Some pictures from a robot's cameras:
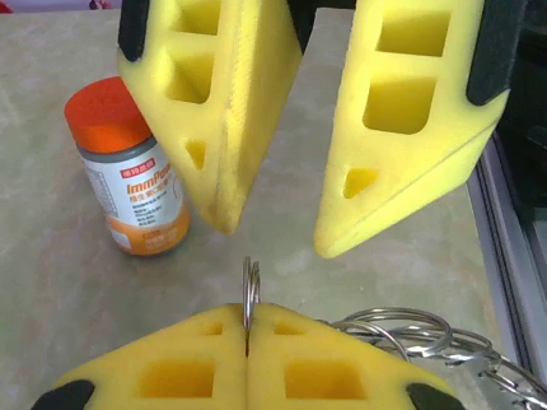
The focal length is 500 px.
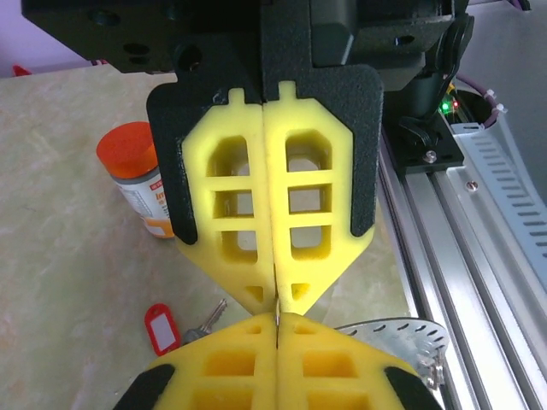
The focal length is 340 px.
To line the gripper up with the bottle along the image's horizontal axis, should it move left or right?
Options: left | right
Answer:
left
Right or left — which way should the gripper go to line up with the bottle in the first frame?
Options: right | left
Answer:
left
